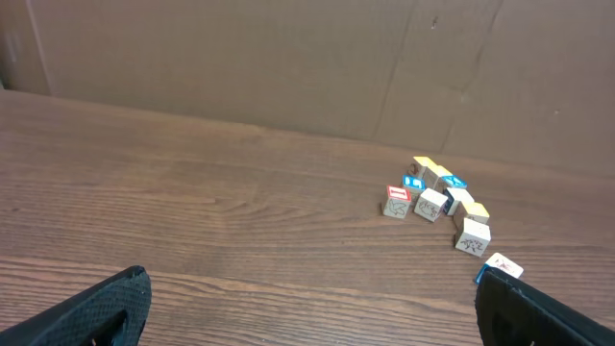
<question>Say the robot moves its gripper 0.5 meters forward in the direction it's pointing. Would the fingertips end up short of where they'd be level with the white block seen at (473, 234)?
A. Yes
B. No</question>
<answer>B.</answer>
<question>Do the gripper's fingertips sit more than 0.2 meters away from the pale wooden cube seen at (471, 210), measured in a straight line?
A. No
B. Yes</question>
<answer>B.</answer>
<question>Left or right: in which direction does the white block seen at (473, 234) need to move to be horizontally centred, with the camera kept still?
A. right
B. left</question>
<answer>B.</answer>
